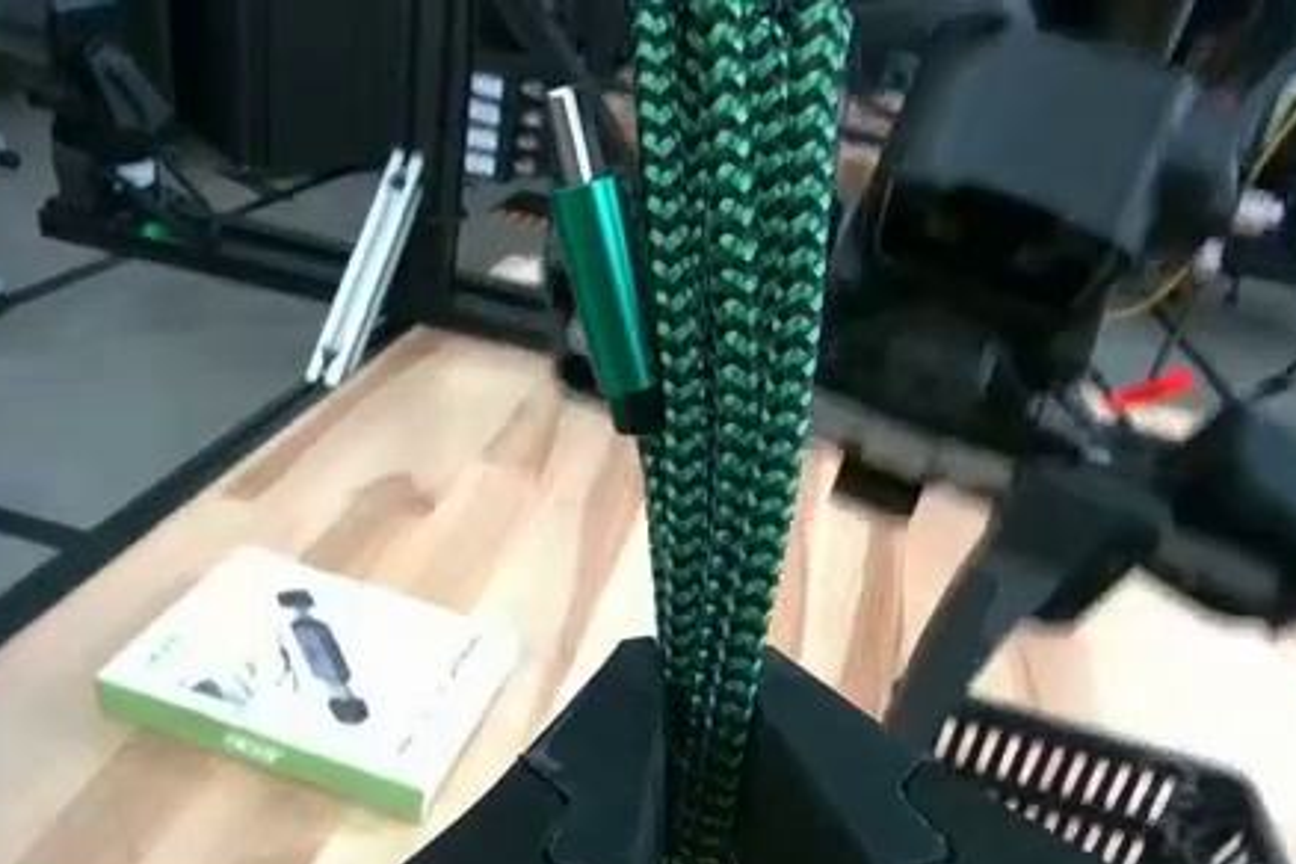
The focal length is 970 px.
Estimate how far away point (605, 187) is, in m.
0.086
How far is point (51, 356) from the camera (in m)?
2.282
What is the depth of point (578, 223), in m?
0.087
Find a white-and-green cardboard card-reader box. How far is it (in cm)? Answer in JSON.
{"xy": [306, 670], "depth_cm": 32.4}
